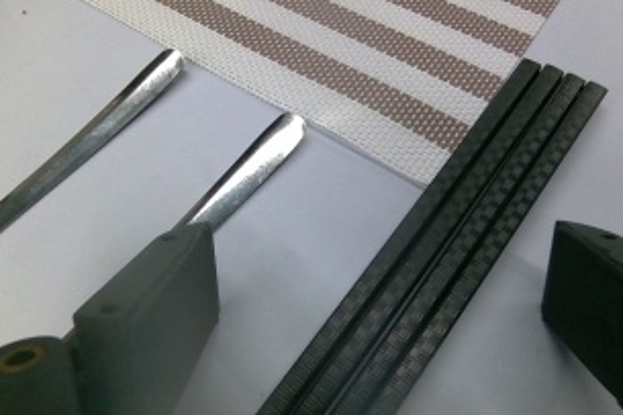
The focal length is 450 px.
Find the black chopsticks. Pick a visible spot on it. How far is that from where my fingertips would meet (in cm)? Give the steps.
Where the fingertips would meet: at (375, 245), depth ≈ 11.2 cm
Black chopsticks: at (440, 262), depth ≈ 10.3 cm
Ahead = object depth - fingertip depth = 10.3 - 11.2 = -0.9 cm
Right of the fingertips ≈ 1.4 cm
Down from the fingertips ≈ 0.3 cm
Straight-line distance = √(ahead² + right² + down²) = √((-0.9)² + 1.4² + 0.3²) = 1.7 cm
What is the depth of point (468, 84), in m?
0.13
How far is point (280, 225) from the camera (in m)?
0.11
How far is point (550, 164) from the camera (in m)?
0.11
